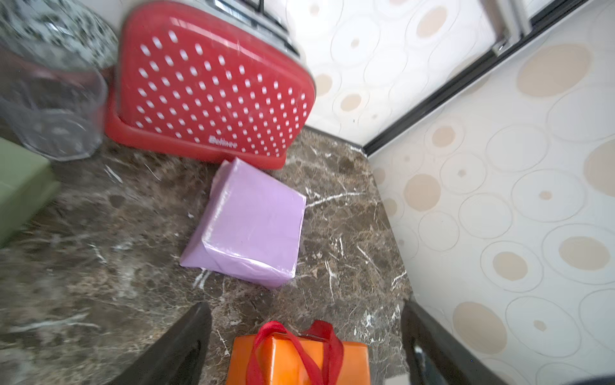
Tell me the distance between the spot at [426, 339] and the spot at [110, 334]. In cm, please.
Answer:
29.8 cm
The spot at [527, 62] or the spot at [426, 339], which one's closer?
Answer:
The spot at [426, 339]
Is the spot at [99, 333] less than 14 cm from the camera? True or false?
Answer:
False
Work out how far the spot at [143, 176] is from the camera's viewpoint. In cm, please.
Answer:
30.0 cm
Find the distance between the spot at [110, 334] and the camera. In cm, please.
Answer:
22.2 cm
